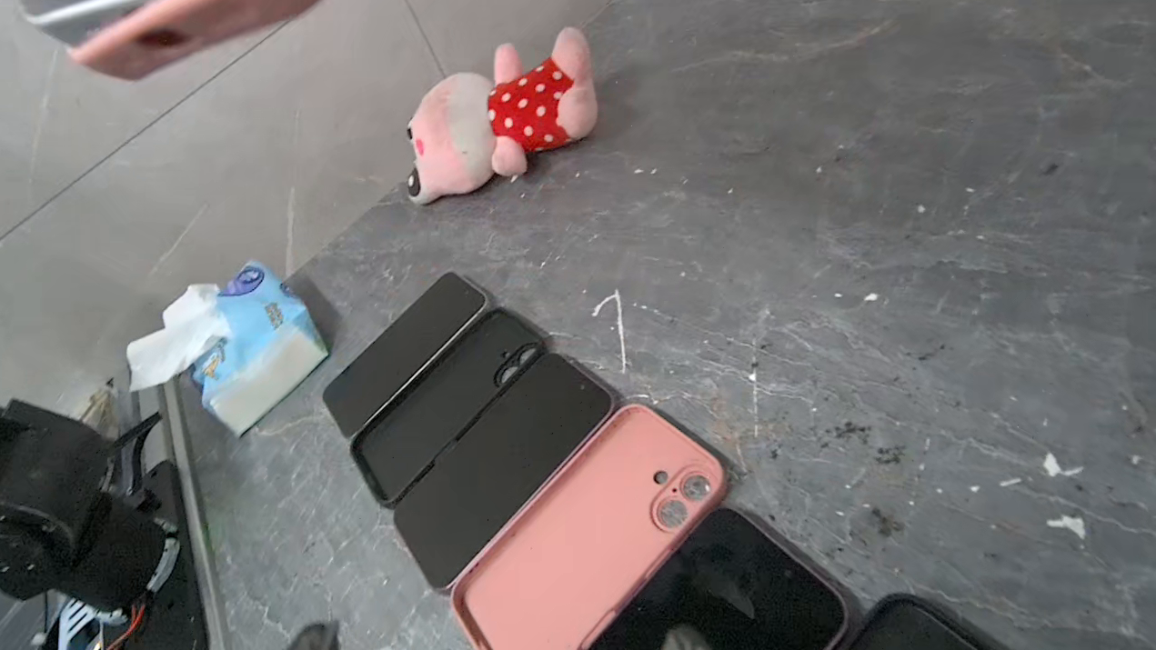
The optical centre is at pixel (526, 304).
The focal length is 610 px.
[request] how far is the cased phone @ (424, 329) from the camera along each axis (x right, y forward, z up)? give three numbers in cm.
[reply] (-6.6, 49.5, -1.8)
